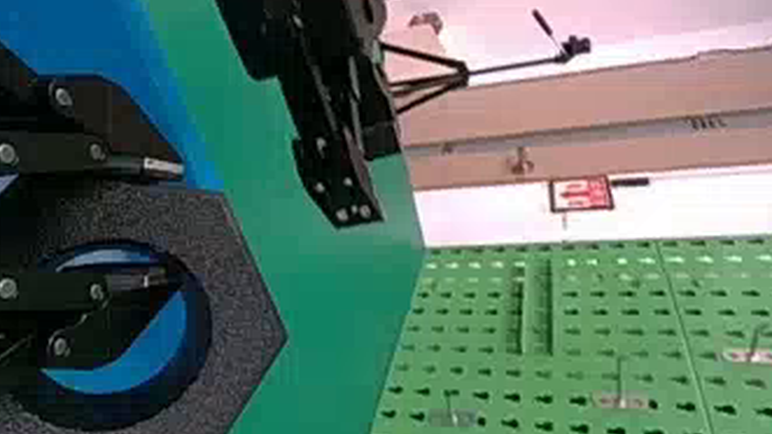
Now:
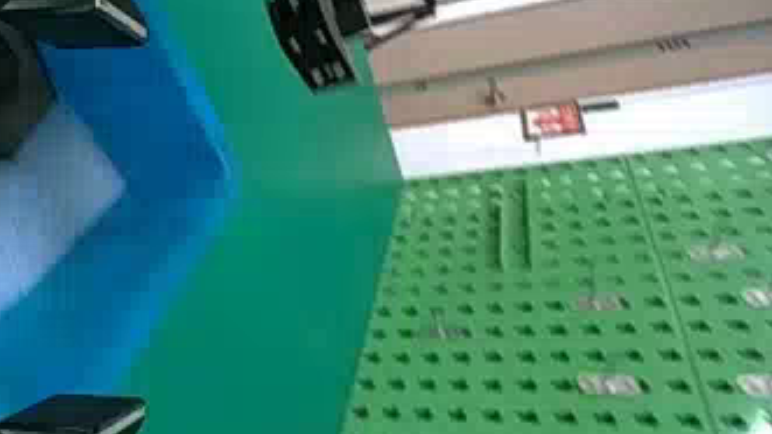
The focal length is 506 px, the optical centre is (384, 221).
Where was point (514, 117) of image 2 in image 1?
[541, 188]
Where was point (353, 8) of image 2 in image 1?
[383, 127]
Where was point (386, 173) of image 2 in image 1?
[408, 243]
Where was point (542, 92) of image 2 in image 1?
[571, 163]
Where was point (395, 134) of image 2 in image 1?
[418, 197]
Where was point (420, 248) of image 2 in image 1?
[438, 323]
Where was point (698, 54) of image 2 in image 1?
[733, 135]
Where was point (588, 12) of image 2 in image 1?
[620, 86]
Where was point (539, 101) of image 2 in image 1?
[568, 173]
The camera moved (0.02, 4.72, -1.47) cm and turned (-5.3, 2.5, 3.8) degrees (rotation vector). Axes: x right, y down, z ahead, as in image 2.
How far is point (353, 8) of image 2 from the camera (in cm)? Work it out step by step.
Same point in image 1: (383, 127)
Lens distortion: small
With the camera's turn undone = (383, 127) rotated by (5.3, -2.5, -3.8) degrees = (353, 78)
Disparity in y = 78 − 8 = 70 px
Pixels from centre = 78 − 221 = -143 px
Depth = (focal length × move down − pixels from centre × move ahead) / disparity = (506 × 4.72 − (-143) × (-1.47)) / 70 = (2388.32 − 210.21) / 70 = 2178.11 / 70 = 31.1 cm
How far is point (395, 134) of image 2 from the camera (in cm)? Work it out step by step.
Same point in image 1: (418, 197)
Lens distortion: small
With the camera's turn undone = (418, 197) rotated by (5.3, -2.5, -3.8) degrees = (393, 148)
Disparity in y = 148 − 134 = 14 px
Pixels from centre = 148 − 221 = -73 px
Depth = (focal length × move down − pixels from centre × move ahead) / disparity = (506 × 4.72 − (-73) × (-1.47)) / 14 = (2388.32 − 107.31) / 14 = 2281.01 / 14 = 162.9 cm
